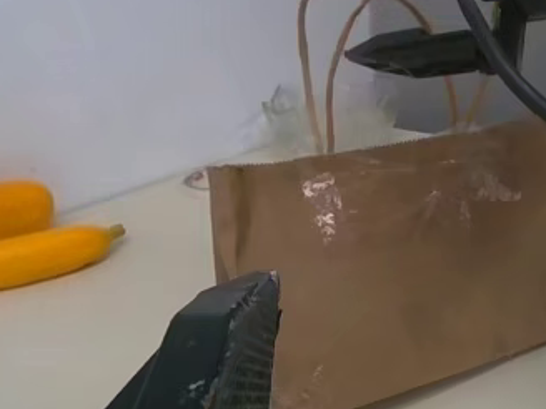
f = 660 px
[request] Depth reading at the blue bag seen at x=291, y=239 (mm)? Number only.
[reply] not visible
[request] The bag seen at x=403, y=263 to the spot at x=392, y=155, how far (mm)? Number only.
[reply] 55
[request] Need depth of the spot at x=322, y=333 from the camera. [mm] Number only.
[reply] 302
[request] Estimate depth: the spot at x=55, y=215. [mm] Number only.
[reply] 700
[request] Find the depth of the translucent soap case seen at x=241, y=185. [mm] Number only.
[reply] translucent soap case not visible
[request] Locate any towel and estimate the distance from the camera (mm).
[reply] towel not found
